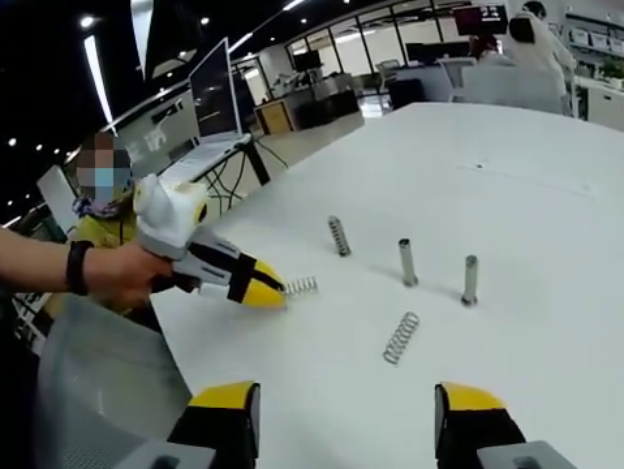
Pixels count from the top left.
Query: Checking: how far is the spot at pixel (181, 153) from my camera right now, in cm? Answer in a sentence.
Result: From the lens, the spot at pixel (181, 153) is about 527.9 centimeters away.
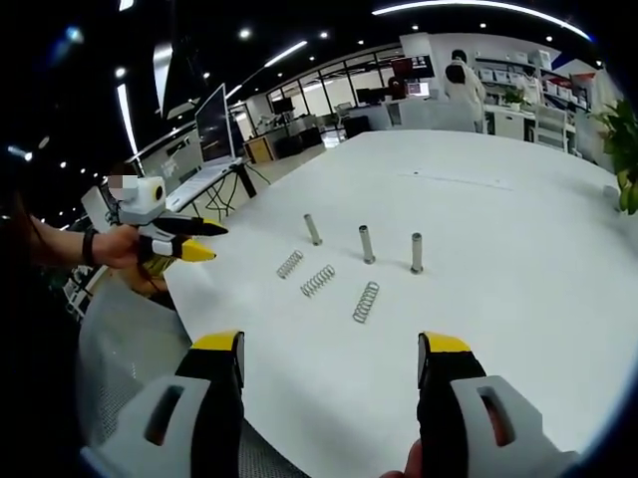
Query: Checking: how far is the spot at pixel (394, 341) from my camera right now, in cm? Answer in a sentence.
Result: From the lens, the spot at pixel (394, 341) is about 19.6 centimeters away.
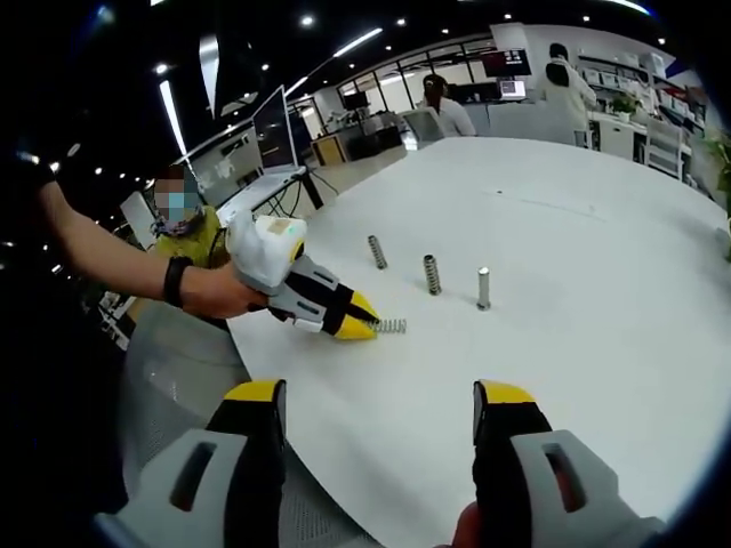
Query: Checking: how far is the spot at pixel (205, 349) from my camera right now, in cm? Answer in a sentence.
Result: From the lens, the spot at pixel (205, 349) is about 33.2 centimeters away.
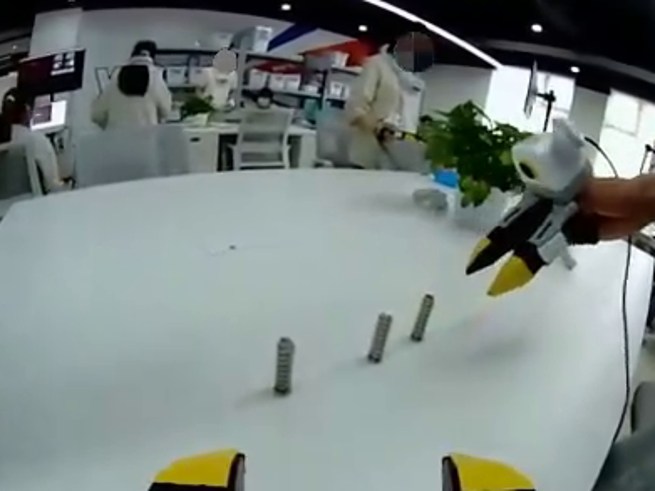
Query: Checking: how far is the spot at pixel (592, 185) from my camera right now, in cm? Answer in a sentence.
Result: From the lens, the spot at pixel (592, 185) is about 29.3 centimeters away.
